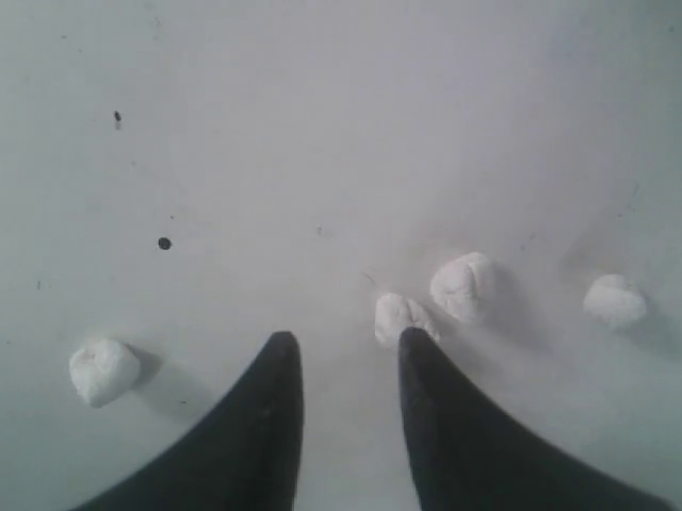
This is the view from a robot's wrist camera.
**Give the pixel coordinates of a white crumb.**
(396, 316)

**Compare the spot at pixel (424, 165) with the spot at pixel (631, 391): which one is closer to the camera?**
The spot at pixel (424, 165)

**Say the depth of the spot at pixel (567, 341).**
19.3 centimeters

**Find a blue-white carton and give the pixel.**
Blue-white carton not visible

